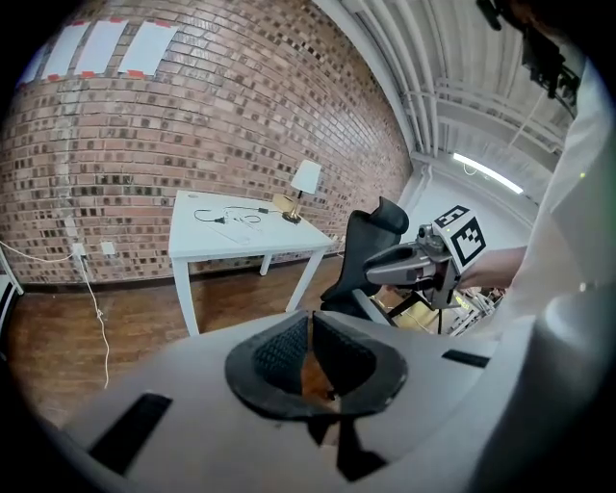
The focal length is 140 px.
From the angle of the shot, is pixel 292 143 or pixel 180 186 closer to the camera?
pixel 180 186

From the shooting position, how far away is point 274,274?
1534 mm

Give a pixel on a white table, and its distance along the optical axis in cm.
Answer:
(242,253), 50.7 cm

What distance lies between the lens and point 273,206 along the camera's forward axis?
3.454 feet

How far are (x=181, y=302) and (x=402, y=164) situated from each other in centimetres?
357.1

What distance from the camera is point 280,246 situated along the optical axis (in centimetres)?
60.8

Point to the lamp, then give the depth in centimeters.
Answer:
[305, 184], 80.3 centimeters

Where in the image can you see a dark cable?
(219, 220)

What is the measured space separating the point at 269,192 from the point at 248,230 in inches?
23.74

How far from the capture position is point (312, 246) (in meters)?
0.768

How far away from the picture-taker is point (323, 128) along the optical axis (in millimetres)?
1030

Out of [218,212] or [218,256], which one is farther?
[218,212]

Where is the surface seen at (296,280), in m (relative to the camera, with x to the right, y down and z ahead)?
(-0.133, 0.438, 1.599)

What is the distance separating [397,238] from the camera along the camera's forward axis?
3.007ft

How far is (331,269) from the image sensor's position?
2114 millimetres

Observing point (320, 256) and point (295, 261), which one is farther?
point (295, 261)

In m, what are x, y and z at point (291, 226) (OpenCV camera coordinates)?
(-0.101, -0.087, 0.824)

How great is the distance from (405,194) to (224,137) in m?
3.897

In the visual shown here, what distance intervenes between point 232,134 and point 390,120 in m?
1.994

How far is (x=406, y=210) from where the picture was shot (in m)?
3.015

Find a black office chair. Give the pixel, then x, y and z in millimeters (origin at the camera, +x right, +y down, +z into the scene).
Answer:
(371, 251), at (369, 59, 818)
